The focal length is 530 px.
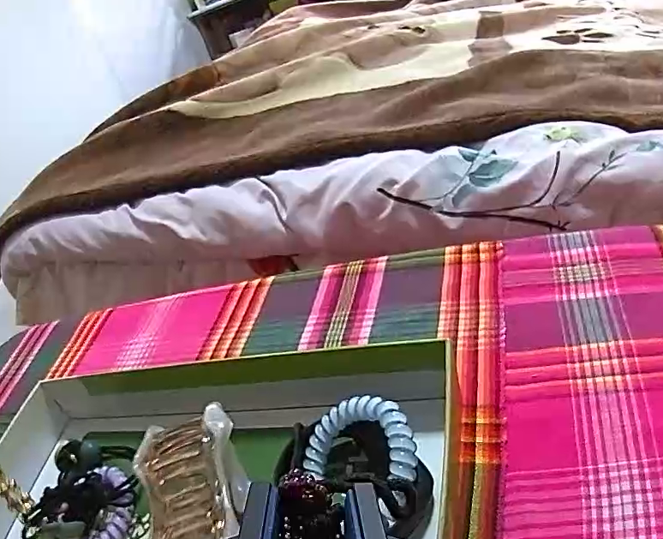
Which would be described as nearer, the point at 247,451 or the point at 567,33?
the point at 247,451

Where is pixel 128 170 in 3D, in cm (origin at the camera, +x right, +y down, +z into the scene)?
(-31.1, -16.4, 77.1)

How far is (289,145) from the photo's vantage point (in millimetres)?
660

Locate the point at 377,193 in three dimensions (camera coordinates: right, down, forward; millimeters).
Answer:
(47, -80, 545)

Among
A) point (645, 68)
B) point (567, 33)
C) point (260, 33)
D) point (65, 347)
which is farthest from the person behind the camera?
point (260, 33)

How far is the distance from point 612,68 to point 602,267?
584 millimetres

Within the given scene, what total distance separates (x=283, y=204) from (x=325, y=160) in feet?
0.264

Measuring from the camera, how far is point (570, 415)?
0.639ft

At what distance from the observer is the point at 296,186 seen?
1.958ft

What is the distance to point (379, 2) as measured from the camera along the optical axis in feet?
5.678

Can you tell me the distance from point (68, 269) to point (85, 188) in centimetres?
13.0

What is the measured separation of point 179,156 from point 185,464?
67.8 centimetres

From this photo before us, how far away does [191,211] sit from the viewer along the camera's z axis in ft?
2.117

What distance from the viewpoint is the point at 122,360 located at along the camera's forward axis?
1.088 ft

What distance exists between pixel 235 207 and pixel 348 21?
2.683 ft

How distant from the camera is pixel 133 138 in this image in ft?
2.777

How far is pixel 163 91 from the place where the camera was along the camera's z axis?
1011 millimetres

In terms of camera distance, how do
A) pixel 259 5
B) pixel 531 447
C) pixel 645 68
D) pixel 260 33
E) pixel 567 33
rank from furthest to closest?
pixel 259 5
pixel 260 33
pixel 567 33
pixel 645 68
pixel 531 447

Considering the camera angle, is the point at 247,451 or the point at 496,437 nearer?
the point at 496,437

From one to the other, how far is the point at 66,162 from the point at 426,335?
31.47 inches

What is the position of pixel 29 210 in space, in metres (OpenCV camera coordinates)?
(-0.478, -0.114, 0.747)

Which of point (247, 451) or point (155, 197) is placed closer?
point (247, 451)

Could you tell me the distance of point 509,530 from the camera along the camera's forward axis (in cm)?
16.3
